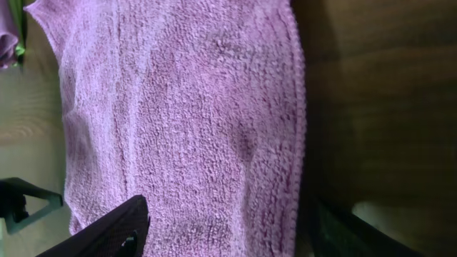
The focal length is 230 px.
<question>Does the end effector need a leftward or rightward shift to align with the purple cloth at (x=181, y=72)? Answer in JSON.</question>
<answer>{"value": "left"}</answer>
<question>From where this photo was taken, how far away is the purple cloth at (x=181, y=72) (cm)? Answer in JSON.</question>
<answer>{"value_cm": 14.2}</answer>
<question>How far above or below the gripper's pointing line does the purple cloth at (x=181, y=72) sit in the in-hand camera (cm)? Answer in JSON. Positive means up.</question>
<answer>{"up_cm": 4.3}</answer>
